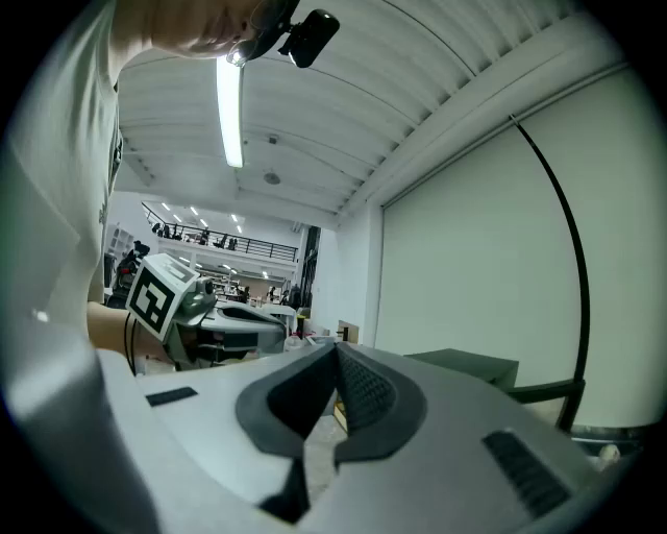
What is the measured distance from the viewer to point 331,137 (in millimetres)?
1455

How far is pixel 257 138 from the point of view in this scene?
1.43 metres

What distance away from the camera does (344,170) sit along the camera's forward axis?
1947 millimetres

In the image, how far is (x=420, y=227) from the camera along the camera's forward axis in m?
1.46

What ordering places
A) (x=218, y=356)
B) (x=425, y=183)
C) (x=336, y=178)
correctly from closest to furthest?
(x=218, y=356) < (x=425, y=183) < (x=336, y=178)

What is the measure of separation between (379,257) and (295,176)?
1691 mm

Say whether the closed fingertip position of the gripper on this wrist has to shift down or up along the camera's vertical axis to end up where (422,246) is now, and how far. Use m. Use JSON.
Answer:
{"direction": "up", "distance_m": 0.248}

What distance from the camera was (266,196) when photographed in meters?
2.60

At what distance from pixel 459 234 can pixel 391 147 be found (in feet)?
4.06

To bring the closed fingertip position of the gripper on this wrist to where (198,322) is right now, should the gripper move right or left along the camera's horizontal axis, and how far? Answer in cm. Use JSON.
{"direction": "left", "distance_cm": 14.6}

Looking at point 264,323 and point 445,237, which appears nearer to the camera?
point 264,323

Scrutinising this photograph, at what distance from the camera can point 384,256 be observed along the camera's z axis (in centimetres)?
193.5

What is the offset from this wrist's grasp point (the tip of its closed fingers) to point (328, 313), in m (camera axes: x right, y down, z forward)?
(-0.150, 0.778, 2.632)

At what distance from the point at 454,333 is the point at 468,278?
413 mm

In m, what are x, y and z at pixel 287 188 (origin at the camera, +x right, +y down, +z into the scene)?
(-0.836, -1.304, 2.379)

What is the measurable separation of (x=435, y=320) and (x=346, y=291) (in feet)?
4.36

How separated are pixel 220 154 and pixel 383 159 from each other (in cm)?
215.2

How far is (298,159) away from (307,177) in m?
0.37

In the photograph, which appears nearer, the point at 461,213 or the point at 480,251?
the point at 480,251

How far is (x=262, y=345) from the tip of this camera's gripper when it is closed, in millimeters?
120

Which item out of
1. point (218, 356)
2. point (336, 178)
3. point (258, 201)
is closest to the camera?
point (218, 356)

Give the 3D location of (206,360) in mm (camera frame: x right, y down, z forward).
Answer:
(-170, 121, 151)

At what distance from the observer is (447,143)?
3.345 ft

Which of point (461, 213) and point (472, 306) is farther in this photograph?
point (461, 213)

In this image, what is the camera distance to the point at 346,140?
1479mm

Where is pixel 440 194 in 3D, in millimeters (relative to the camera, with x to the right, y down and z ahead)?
(975, -688, 1261)

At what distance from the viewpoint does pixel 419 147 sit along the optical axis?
122.8 cm
